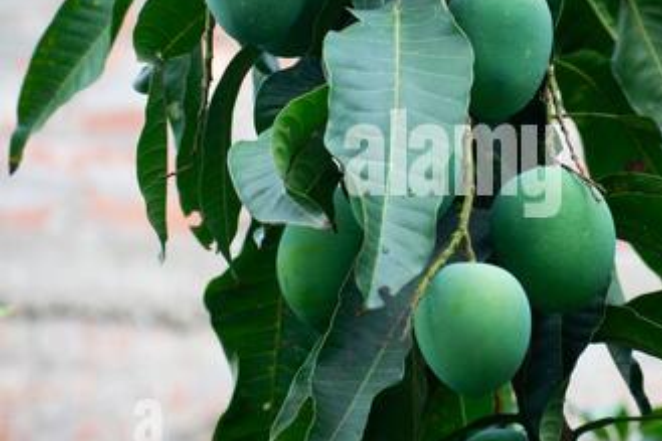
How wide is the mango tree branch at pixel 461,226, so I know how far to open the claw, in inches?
0.3 inches
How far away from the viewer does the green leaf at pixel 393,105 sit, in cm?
161.7 centimeters
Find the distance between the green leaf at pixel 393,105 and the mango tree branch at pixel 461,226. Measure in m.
0.090 meters
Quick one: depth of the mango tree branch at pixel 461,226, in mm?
1632 millimeters
